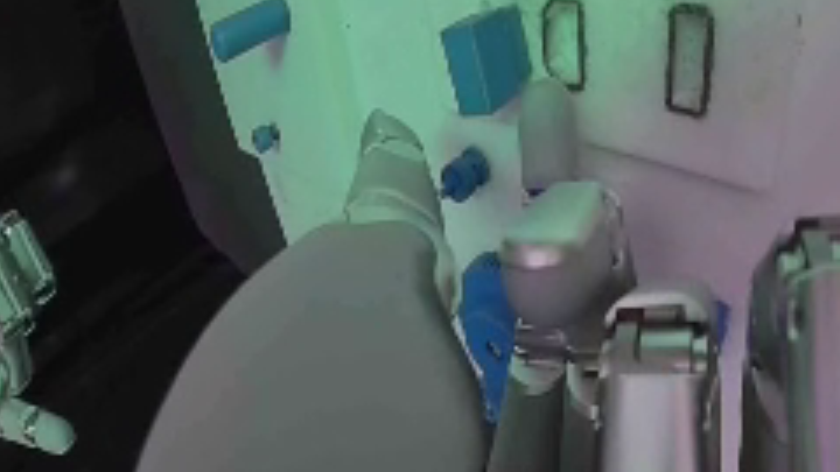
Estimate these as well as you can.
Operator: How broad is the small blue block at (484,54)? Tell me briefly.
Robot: My estimate is 26 millimetres.
